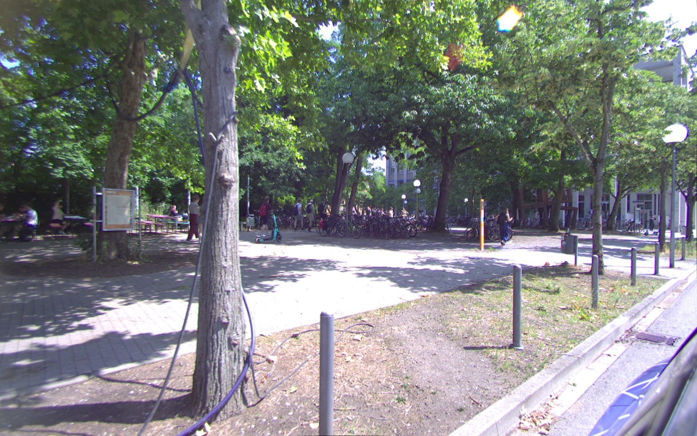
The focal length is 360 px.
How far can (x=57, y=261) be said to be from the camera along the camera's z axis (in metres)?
8.47

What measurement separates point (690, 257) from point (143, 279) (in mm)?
16698

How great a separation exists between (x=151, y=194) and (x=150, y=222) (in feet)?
22.0

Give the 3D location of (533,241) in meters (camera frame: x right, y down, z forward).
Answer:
(9.13, 1.30, 17.36)

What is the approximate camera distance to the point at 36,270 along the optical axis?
23.0ft

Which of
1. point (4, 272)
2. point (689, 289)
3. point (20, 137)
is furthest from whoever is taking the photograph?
point (20, 137)

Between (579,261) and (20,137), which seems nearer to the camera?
(579,261)

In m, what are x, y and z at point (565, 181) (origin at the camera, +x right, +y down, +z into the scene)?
(16.36, -2.29, 26.60)

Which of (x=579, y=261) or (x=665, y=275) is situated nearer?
(x=665, y=275)

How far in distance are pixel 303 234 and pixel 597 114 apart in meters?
13.1

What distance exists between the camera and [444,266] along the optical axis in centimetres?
879

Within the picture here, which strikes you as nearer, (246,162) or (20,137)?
(20,137)

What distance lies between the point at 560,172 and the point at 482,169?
1401 cm

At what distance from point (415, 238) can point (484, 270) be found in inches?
350

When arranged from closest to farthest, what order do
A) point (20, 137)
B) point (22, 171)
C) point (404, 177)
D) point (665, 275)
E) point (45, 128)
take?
1. point (665, 275)
2. point (45, 128)
3. point (20, 137)
4. point (22, 171)
5. point (404, 177)

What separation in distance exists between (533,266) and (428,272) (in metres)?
3.32

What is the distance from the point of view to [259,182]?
23.6 metres

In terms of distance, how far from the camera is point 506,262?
975 centimetres

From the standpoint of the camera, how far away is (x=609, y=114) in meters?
8.23

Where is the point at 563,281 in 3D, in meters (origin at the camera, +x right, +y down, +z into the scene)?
(4.55, 1.34, 7.47)

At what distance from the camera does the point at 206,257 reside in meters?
9.37

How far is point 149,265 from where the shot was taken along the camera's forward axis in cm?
801

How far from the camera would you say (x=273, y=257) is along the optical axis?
9.57 meters
